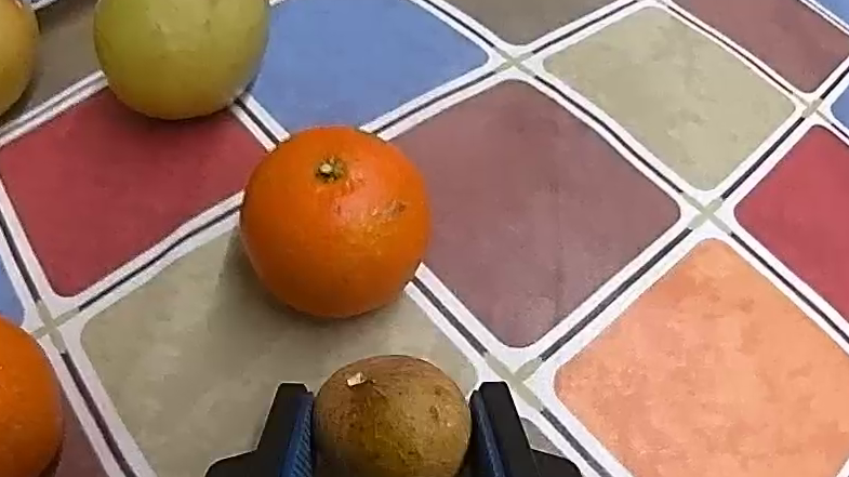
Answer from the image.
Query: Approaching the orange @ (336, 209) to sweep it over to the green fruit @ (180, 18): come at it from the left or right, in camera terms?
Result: right
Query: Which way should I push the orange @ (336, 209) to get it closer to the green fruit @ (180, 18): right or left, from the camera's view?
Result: left
